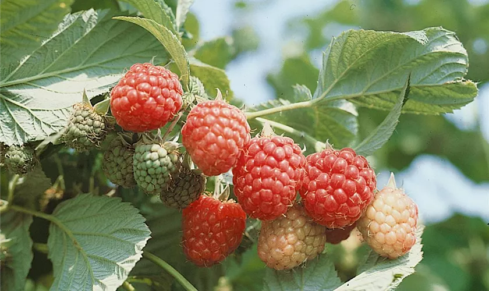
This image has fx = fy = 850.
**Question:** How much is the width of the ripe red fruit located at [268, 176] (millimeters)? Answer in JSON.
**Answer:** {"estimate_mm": 25}

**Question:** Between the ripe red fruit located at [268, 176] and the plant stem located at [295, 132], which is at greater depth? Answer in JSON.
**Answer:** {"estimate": "plant stem"}

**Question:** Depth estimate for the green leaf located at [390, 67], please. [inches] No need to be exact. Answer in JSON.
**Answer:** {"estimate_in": 11}

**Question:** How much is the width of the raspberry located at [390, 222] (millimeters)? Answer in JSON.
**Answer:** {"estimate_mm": 17}

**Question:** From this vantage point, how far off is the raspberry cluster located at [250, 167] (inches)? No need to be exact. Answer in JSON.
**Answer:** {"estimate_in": 10}

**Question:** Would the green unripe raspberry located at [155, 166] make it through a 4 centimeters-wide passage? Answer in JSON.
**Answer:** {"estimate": true}

